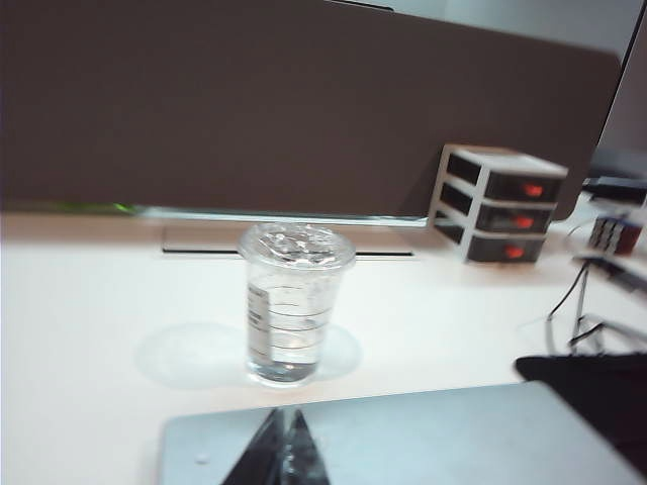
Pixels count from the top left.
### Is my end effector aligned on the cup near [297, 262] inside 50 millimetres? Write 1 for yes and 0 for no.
0

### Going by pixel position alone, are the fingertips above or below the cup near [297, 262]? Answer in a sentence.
In the image, the fingertips are below the cup near [297, 262].

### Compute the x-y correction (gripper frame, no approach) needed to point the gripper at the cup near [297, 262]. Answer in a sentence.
Go 19 millimetres left and 99 millimetres down.

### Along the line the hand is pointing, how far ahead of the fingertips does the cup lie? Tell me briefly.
Roughly 228 millimetres ahead of the tips.

